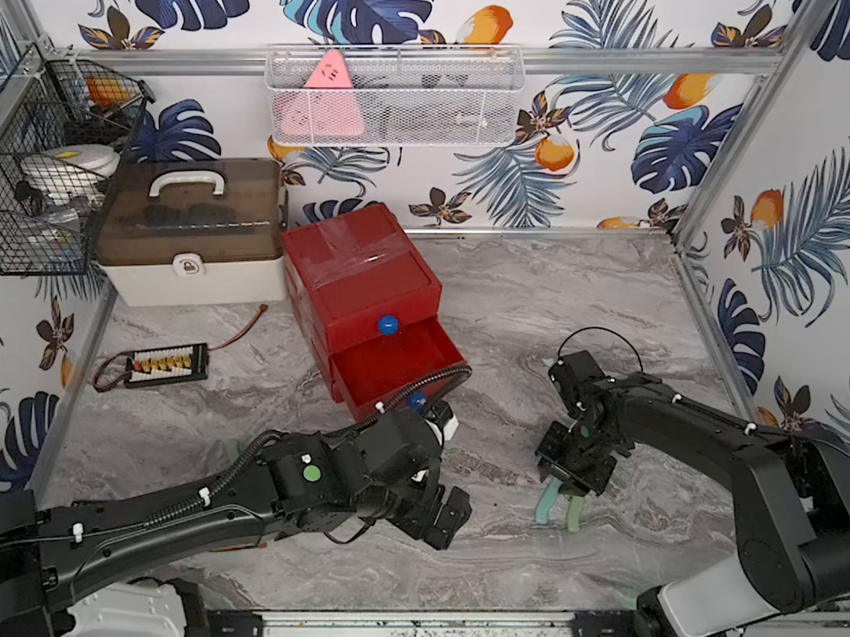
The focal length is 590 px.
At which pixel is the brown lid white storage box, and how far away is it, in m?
(168, 233), 0.989 m
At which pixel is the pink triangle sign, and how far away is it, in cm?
(332, 75), 90.1 cm
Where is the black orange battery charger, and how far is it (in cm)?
(166, 365), 101.2 cm
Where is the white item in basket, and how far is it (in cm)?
(76, 175), 81.7 cm
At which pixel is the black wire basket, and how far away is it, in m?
(31, 193), 0.862 m
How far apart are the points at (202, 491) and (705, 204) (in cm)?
111.1
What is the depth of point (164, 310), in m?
1.11
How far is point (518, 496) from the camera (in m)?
0.89
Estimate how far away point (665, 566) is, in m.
0.83
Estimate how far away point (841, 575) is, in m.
0.45
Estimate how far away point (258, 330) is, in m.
1.08
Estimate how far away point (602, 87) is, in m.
1.01
